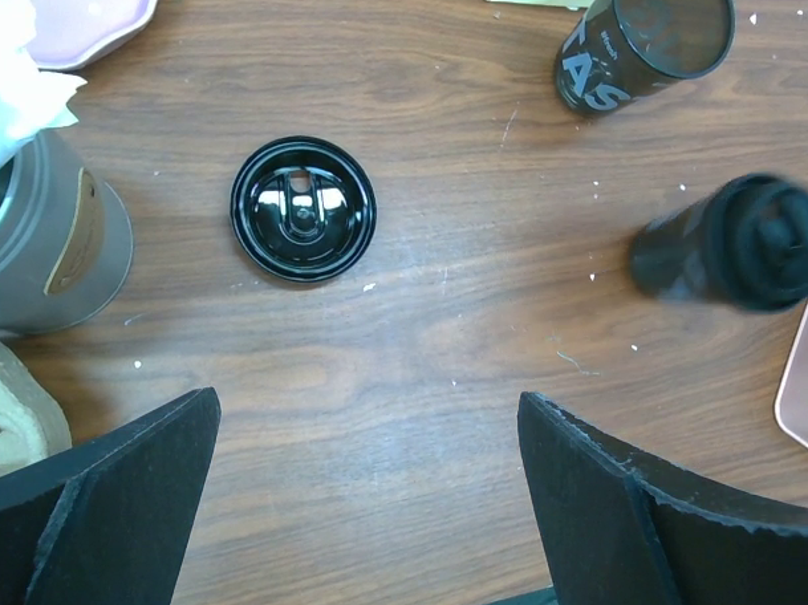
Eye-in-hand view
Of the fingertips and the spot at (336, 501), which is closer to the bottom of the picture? the spot at (336, 501)
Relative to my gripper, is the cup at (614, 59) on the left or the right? right
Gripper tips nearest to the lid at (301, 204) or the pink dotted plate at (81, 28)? the lid
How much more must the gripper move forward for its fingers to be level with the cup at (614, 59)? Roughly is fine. roughly 25 centimetres
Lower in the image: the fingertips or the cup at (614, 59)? the fingertips
